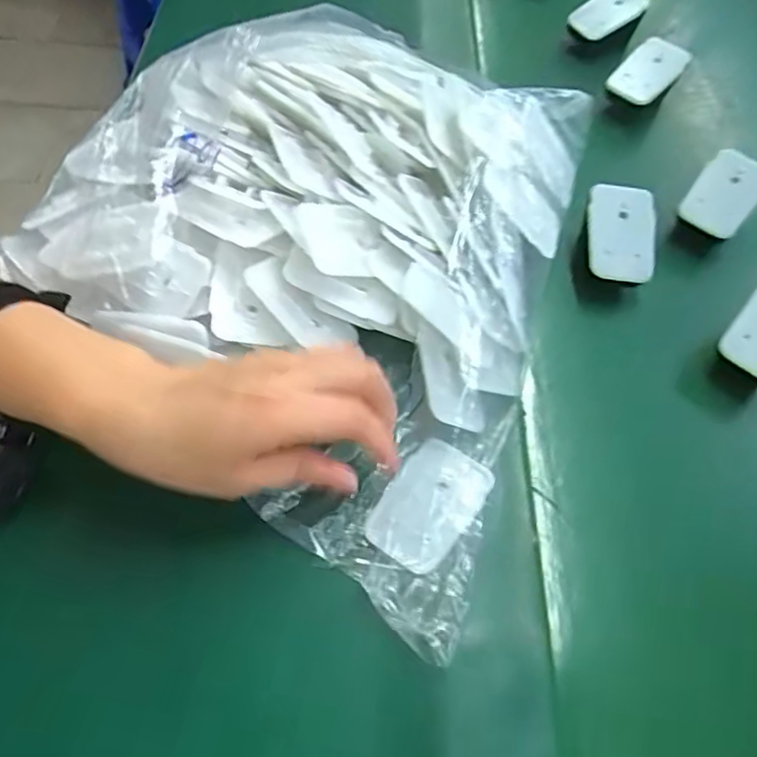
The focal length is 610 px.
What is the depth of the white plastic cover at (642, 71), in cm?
50.4
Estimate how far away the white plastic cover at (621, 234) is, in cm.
40.4
